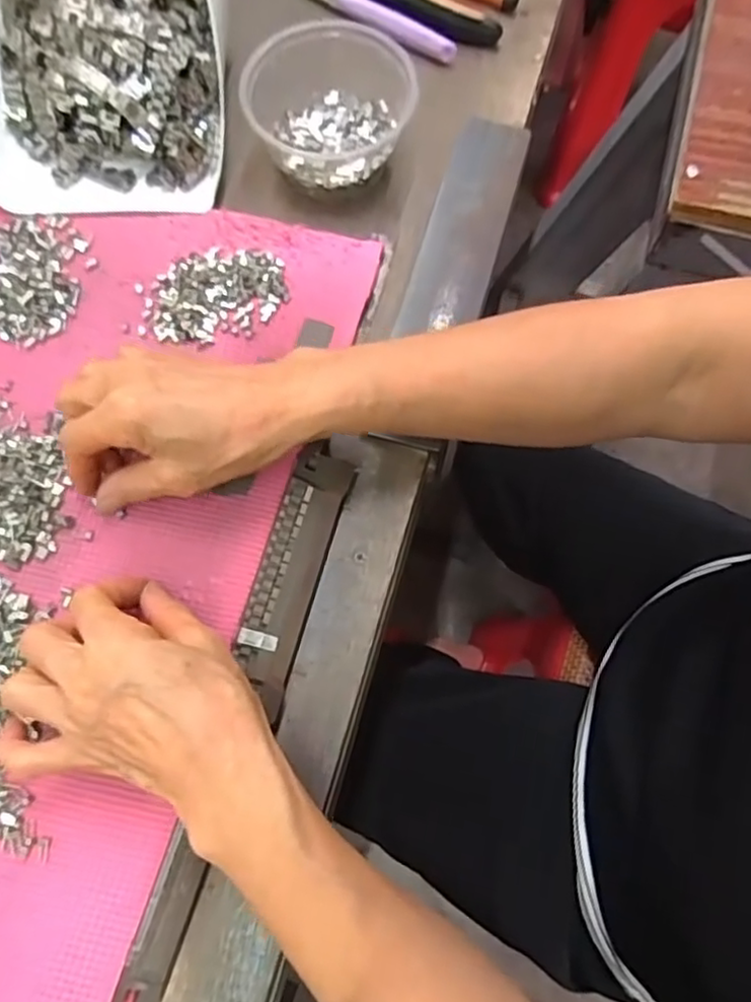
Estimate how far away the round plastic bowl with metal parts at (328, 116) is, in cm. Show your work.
Opposite edges: (238, 100), (418, 100)
Real size ~ 11.6 cm
Size in the image = 418 - 238 = 180 px
Focal length ~ 670 px
Depth = focal length * real size / size in the image = 670 * 11.6 / 180 = 43.2 cm
